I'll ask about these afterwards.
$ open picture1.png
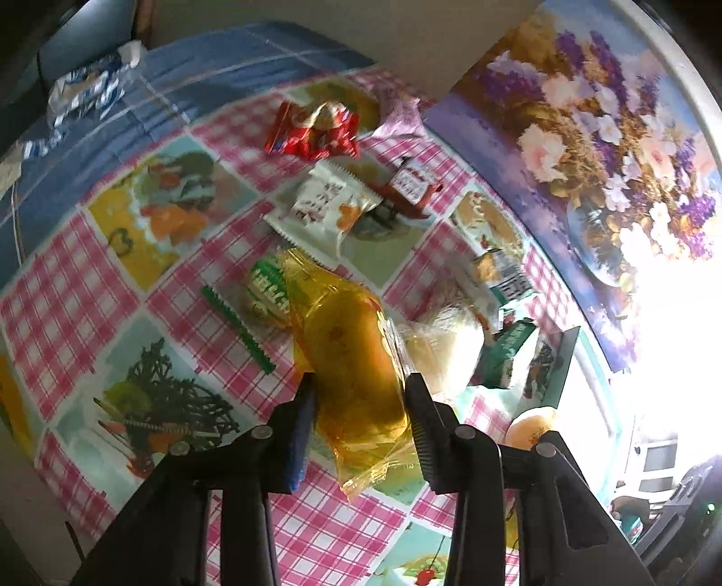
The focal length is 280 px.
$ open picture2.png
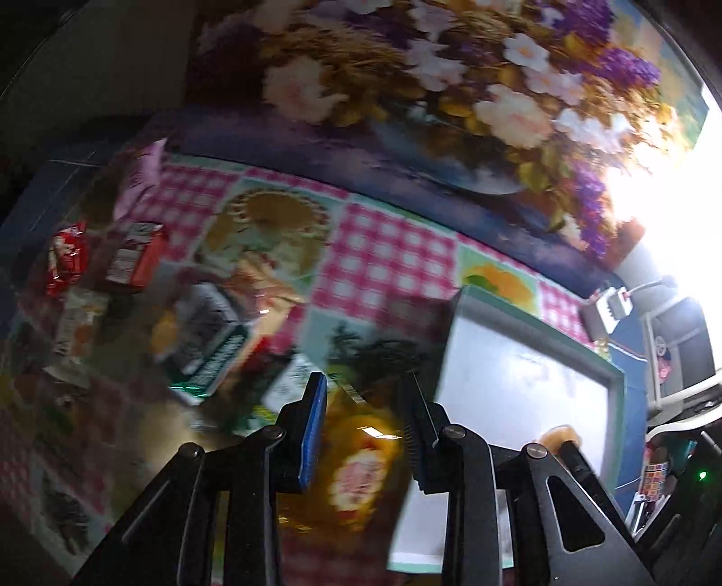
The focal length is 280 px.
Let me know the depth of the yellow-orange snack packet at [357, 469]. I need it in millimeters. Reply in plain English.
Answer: It's about 140 mm away.
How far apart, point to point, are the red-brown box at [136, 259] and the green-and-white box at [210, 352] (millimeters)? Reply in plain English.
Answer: approx 131 mm
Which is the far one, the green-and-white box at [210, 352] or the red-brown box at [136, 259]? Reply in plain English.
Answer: My answer is the red-brown box.
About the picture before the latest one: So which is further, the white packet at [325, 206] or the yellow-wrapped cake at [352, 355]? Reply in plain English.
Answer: I think the white packet.
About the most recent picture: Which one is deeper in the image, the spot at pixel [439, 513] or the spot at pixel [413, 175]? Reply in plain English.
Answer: It's the spot at pixel [413, 175].
